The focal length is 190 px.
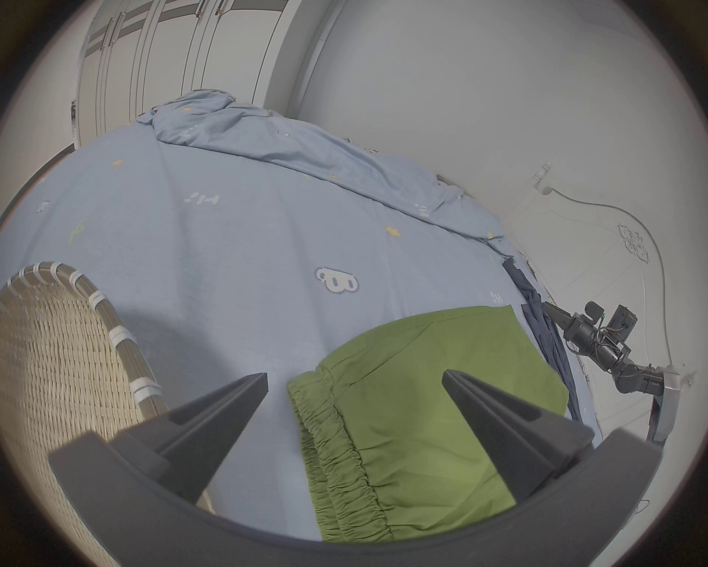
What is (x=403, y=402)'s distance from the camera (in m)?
0.152

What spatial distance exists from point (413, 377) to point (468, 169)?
177.5 centimetres

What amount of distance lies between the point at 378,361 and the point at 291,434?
0.095 m

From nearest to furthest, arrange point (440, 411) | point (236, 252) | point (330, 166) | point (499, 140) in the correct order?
point (440, 411) < point (236, 252) < point (330, 166) < point (499, 140)

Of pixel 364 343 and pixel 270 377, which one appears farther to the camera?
pixel 364 343

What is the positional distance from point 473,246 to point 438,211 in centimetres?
17.1

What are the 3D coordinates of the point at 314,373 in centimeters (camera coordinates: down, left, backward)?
(7.1, 3.2, -14.2)

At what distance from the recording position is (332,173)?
0.394 m

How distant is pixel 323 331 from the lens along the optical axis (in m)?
0.174

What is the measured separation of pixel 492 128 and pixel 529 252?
3.347ft

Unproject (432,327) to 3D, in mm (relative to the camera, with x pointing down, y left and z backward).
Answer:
(54, -97, -225)

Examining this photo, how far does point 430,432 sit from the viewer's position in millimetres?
141

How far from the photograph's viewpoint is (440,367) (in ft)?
0.626

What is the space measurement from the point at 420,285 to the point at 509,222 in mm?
1244

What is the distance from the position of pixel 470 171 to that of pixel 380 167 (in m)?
1.416

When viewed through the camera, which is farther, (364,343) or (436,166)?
(436,166)

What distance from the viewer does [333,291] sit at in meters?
0.208

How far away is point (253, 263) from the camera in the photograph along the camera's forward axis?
0.186 m

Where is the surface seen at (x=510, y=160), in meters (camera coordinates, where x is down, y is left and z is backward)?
(-0.946, -1.194, -1.049)

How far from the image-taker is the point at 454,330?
0.780 ft

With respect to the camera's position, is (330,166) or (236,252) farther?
(330,166)

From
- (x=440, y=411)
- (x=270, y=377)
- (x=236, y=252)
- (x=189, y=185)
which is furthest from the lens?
(x=189, y=185)

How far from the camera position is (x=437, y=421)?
150 millimetres
